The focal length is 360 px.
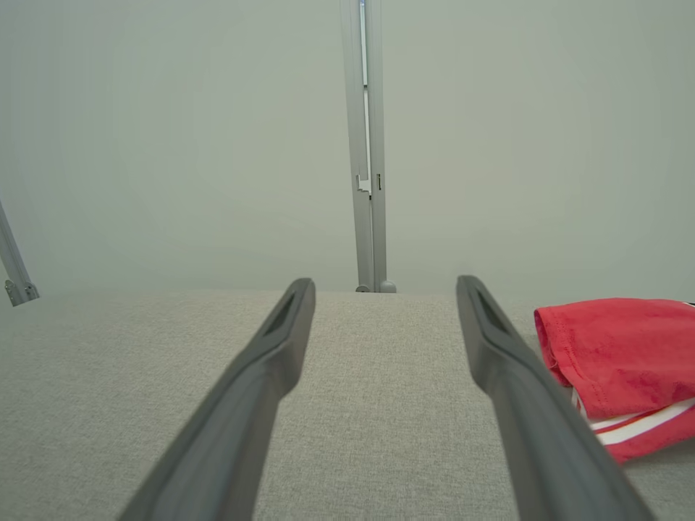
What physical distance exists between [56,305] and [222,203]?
0.397 m

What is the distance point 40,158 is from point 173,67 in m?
0.451

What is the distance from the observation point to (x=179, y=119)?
82.5cm

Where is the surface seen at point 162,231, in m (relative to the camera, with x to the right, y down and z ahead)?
(-0.473, -0.075, 0.940)

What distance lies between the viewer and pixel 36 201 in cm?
97.4

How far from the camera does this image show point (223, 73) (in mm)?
771

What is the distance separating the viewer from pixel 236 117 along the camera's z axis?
80.2 centimetres

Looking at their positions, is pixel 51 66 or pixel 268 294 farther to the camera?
pixel 51 66

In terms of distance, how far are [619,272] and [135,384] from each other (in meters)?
0.922

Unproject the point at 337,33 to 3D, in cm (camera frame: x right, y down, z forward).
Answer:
(-2.1, -45.5, 70.8)

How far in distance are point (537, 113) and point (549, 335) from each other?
1.782 ft

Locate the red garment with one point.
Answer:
(676, 370)

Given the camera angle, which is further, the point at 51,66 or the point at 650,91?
the point at 51,66

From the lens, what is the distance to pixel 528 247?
783 millimetres

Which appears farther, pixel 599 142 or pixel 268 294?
pixel 599 142

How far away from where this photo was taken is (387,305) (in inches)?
19.60

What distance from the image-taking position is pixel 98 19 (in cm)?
76.3

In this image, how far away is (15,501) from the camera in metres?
0.263
